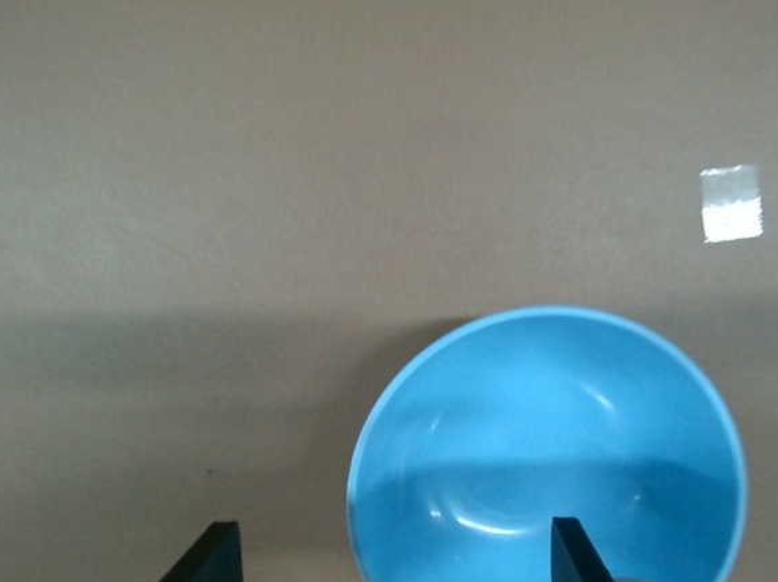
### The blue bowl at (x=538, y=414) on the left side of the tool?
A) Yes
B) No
B) No

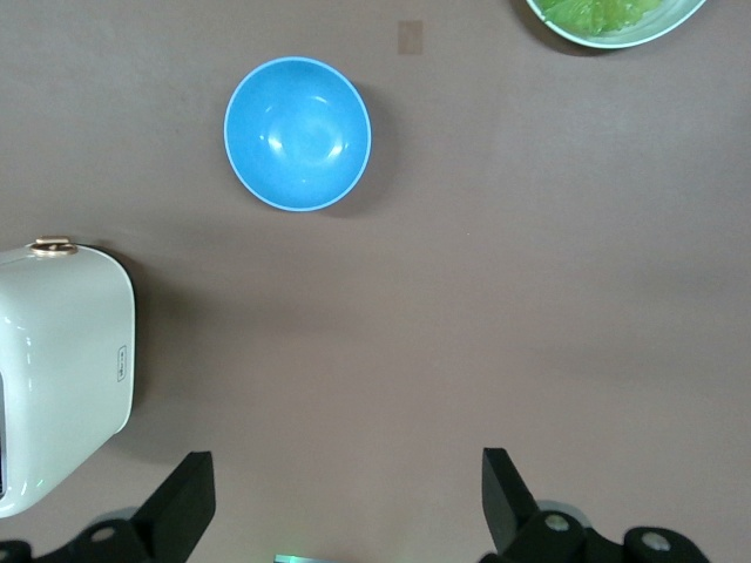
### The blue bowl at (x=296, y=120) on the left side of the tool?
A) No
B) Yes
B) Yes

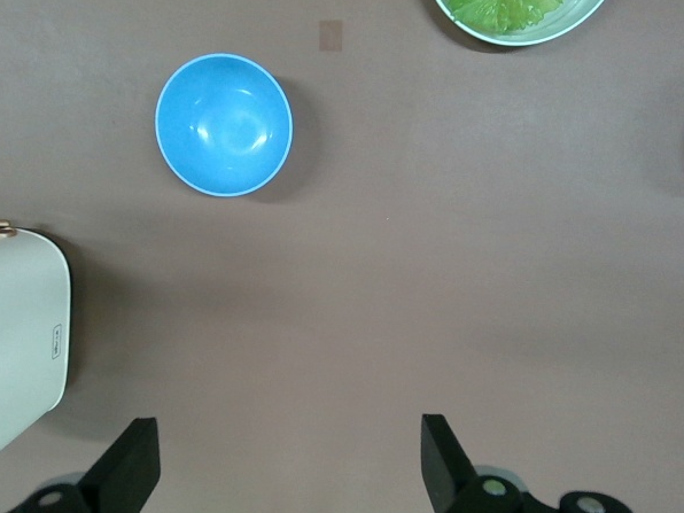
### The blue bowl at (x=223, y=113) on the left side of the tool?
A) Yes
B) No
A) Yes

